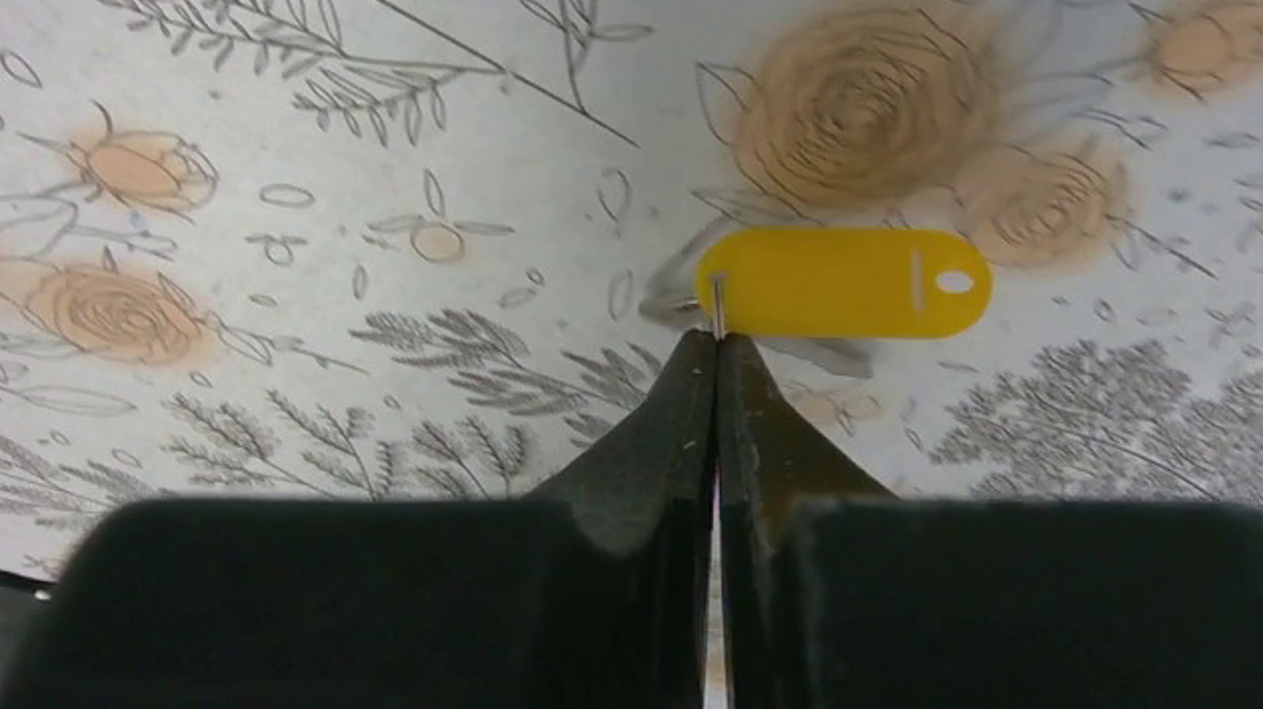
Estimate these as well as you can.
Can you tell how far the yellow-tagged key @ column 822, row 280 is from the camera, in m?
around 0.151 m

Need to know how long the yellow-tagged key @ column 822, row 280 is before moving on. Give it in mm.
around 53 mm

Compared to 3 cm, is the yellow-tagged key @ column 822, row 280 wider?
no

